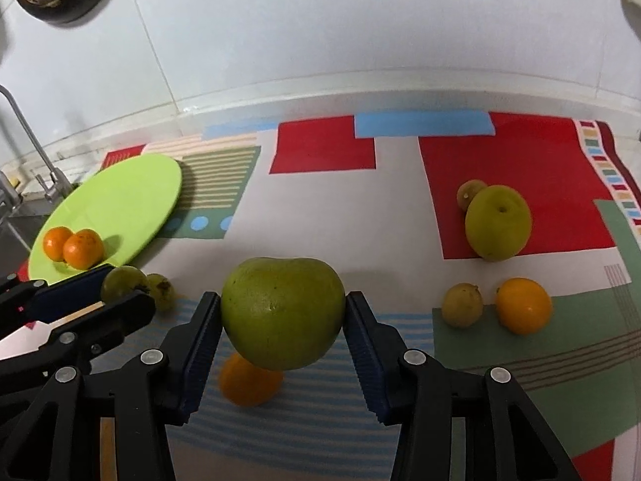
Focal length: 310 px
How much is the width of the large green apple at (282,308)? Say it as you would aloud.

Two inches.

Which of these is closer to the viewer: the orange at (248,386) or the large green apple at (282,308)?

The large green apple.

